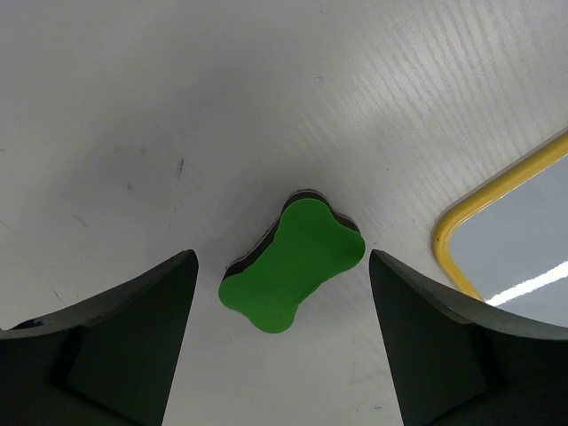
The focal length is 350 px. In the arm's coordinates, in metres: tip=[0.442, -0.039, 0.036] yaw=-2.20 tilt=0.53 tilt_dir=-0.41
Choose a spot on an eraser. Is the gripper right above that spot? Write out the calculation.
Eraser: at (293, 264)
Going straight down, the gripper lands at: (285, 248)
Error right in the image ≈ 0.004 m
Error up in the image ≈ -0.008 m
Image right, in the arm's axes = (cos(yaw), sin(yaw)) = (cos(-2.20), sin(-2.20)) = (-0.589, -0.808)
Image up, in the arm's axes = (-sin(yaw), cos(yaw)) = (0.808, -0.589)
Move = error right * image right + error up * image up = 0.004 * (-0.589, -0.808) + (-0.008) * (0.808, -0.589) = (-0.009, 0.001) m
Target = tip + move = (0.442, -0.039) + (-0.009, 0.001) = (0.433, -0.038) m
Length of the move = sqrt((-0.009)^2 + 0.001^2) = 0.009 m
Lined up (within 0.02 m)? 0.009 < 0.02, so yes
